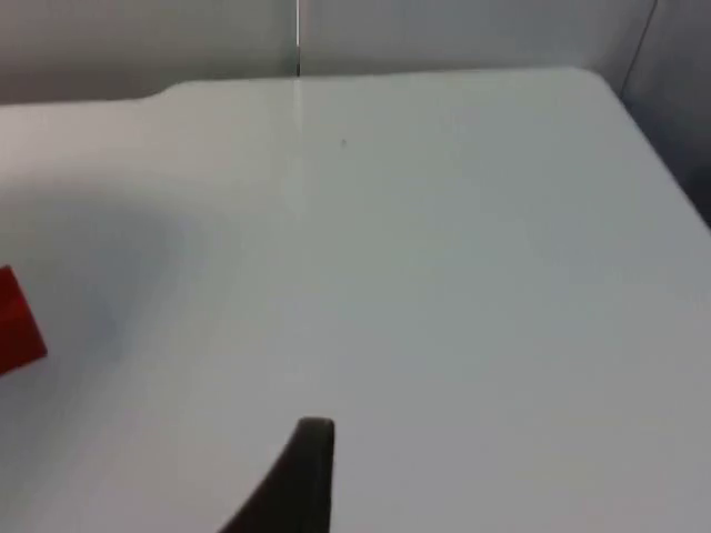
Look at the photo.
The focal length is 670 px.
As far as I can tell, the table at column 444, row 279 is 57 centimeters from the camera.
From the lens, the point at column 181, row 342 is about 51 centimeters away.
The distance between the lens and the point at column 532, row 86 is 78 centimeters.
The photo places the point at column 113, row 380 at a depth of 49 centimeters.
The distance from the camera to the point at column 38, row 424 is 46 centimeters.
